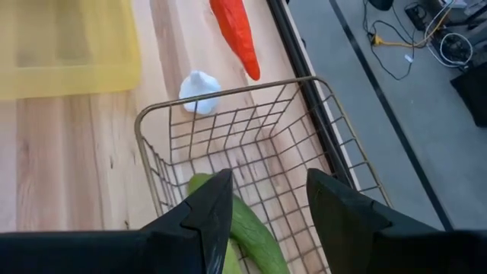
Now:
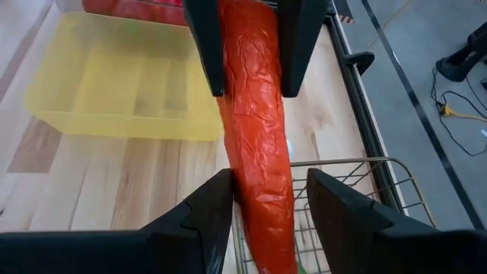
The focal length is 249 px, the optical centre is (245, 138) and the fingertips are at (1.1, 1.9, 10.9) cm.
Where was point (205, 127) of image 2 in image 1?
[121, 73]
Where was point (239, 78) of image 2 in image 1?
out of view
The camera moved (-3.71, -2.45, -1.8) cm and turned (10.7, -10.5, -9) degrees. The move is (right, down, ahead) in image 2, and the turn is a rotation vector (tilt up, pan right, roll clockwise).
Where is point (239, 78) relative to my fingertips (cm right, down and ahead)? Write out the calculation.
Match in image 1: out of view, so can't triangulate
Depth by eye ≈ 10.2 cm
Right of the camera = (x - centre x) * depth / focal length = (239 - 245) * 10.2 / 249 = -0.2 cm
Down from the camera = (y - centre y) * depth / focal length = (78 - 138) * 10.2 / 249 = -2.5 cm
Offset = (right, down, depth) - fingertips = (-0.2, -2.5, 10.2) - (1.1, 1.9, 10.9) = (-1.3, -4.4, -0.7) cm
Between the fingers? no
